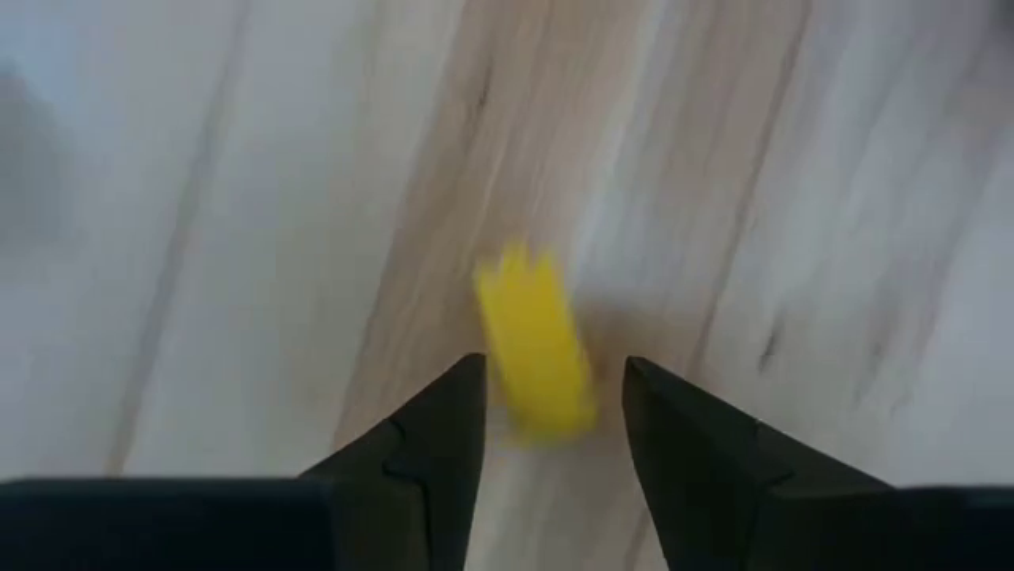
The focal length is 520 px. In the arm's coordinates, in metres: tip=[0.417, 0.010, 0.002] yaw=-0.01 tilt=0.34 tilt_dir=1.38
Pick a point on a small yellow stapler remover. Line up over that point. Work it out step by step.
Small yellow stapler remover: pixel (533, 352)
Where the gripper would land: (555, 376)
Error right in the image ~ -0.006 m
Error up in the image ~ 0.005 m
Image right, in the arm's axes = (cos(yaw), sin(yaw)) = (cos(-0.01), sin(-0.01)) = (1.000, -0.010)
Image up, in the arm's axes = (-sin(yaw), cos(yaw)) = (0.010, 1.000)
Move = error right * image right + error up * image up = -0.006 * (1.000, -0.010) + 0.005 * (0.010, 1.000) = (-0.006, 0.005) m
New position = tip + move = (0.417, 0.010) + (-0.006, 0.005) = (0.411, 0.015) m
Distance to move = sqrt((-0.006)**2 + 0.005**2) = 0.008 m
Lined up before the move (within 0.02 m)? 0.008 < 0.02, so yes
